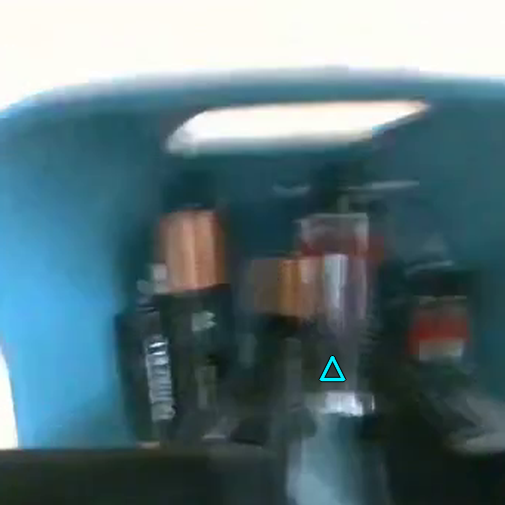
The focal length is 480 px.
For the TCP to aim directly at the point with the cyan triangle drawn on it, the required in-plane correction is 0.1 cm to the right and 0.7 cm down.
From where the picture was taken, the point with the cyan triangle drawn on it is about 11.4 cm away.
